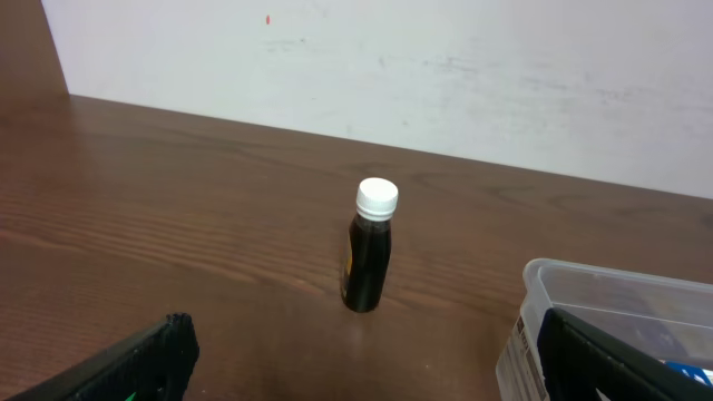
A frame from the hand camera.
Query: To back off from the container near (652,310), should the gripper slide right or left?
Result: Left.
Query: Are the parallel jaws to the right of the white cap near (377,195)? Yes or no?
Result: No.
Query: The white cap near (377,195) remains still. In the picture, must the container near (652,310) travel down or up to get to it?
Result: Up.
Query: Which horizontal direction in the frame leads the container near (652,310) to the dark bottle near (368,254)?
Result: Left.
